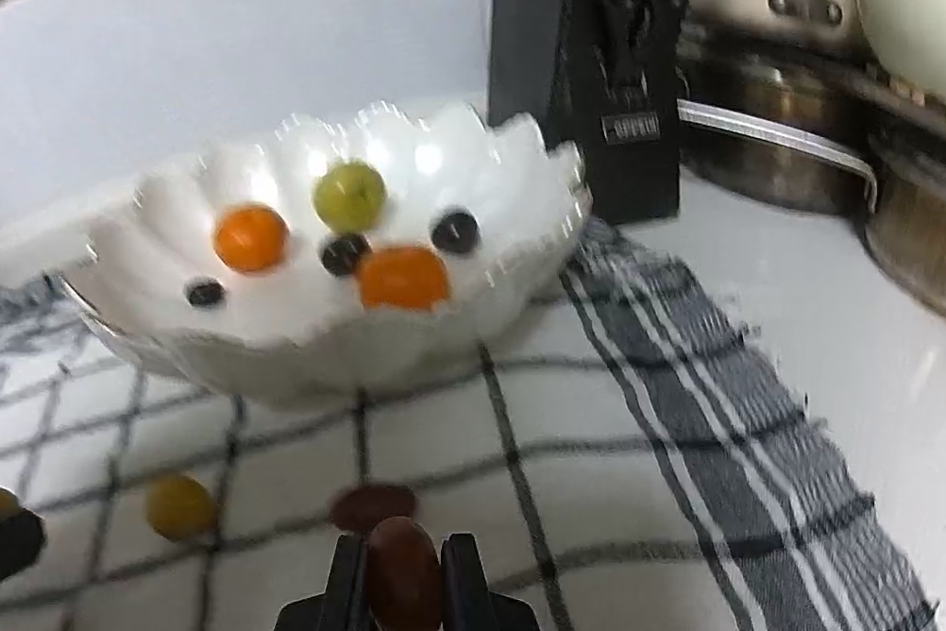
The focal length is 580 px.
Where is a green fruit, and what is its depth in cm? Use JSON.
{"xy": [350, 195], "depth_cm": 35.2}
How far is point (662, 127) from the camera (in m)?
0.323
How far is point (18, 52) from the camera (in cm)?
33.2
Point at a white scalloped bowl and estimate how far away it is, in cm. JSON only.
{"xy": [335, 352], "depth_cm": 20.9}
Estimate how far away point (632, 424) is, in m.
0.233
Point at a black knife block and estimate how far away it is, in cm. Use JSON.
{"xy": [545, 7], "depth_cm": 27.7}
